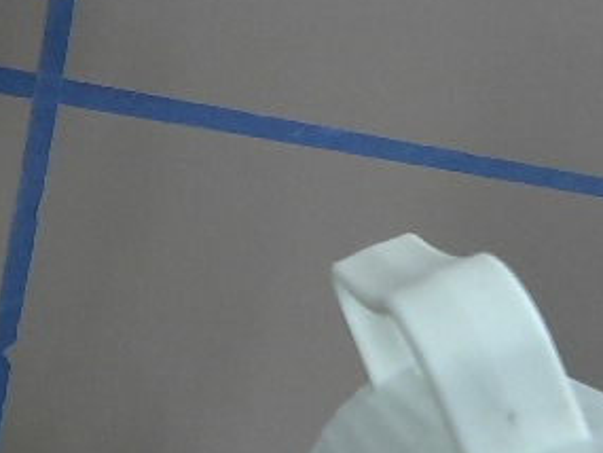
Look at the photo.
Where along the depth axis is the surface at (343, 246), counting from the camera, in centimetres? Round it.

about 45 cm

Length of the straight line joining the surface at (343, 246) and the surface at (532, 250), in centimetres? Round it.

about 11 cm

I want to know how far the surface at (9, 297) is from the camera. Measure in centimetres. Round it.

about 38 cm

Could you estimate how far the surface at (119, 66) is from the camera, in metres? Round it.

about 0.38 m

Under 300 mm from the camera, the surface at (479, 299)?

yep

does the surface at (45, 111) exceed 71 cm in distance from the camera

nope

